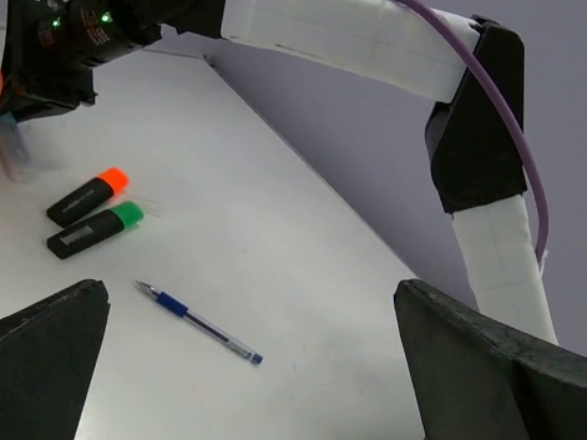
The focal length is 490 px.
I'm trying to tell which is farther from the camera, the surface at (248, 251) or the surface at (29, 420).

the surface at (248, 251)

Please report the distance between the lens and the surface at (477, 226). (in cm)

38.7 centimetres

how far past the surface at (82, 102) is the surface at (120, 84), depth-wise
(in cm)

21.9 centimetres

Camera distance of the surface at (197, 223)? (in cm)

55.2 centimetres

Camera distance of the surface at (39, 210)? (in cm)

42.9 centimetres

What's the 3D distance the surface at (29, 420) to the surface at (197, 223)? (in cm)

45.7 centimetres

